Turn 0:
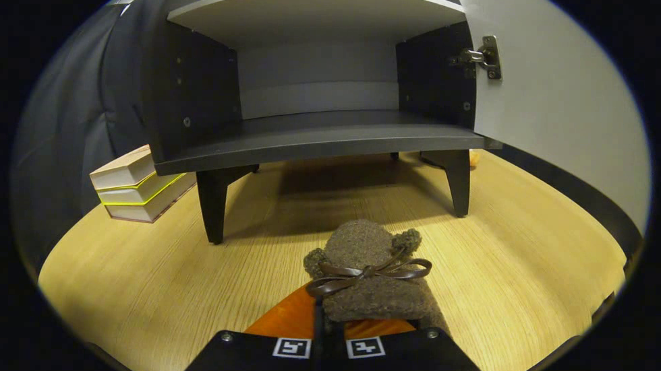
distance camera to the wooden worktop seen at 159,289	15.0 centimetres
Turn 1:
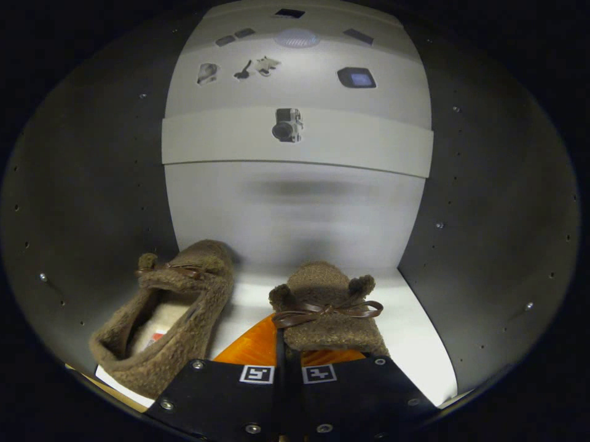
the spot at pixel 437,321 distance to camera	15.0 centimetres
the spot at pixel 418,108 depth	17.6 centimetres
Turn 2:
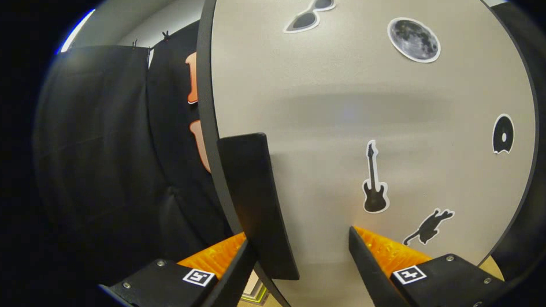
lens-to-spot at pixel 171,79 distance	75.8 centimetres
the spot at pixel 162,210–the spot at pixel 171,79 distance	71.2 centimetres
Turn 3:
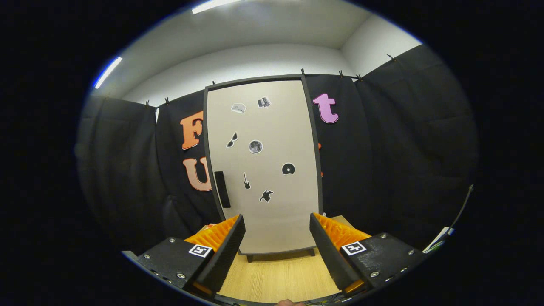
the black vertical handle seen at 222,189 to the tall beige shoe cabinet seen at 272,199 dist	14.2 centimetres
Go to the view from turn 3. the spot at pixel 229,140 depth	35.2 centimetres
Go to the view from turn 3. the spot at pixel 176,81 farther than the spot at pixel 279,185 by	67.6 centimetres
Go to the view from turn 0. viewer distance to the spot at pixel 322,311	9.3 centimetres
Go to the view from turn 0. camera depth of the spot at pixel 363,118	31.5 centimetres
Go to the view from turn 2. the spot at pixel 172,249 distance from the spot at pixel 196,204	33.0 centimetres
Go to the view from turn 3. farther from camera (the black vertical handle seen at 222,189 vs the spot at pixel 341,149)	The spot at pixel 341,149
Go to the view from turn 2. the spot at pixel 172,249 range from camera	74.1 centimetres
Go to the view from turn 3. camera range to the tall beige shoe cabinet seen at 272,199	37.0 centimetres
